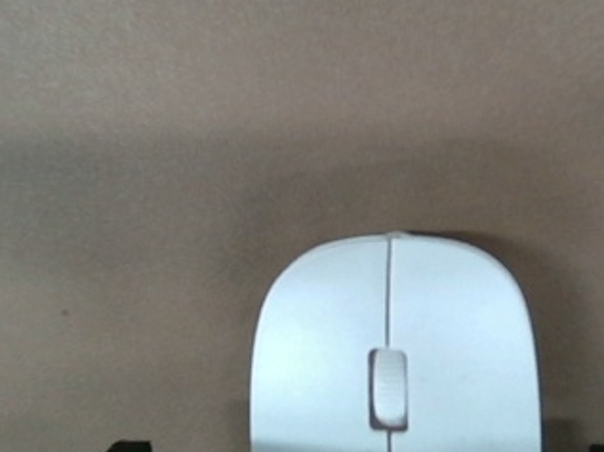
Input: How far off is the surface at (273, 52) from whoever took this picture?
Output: 0.148 meters.
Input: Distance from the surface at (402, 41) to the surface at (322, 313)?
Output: 0.054 meters.
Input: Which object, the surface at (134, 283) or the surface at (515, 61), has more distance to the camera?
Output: The surface at (134, 283).
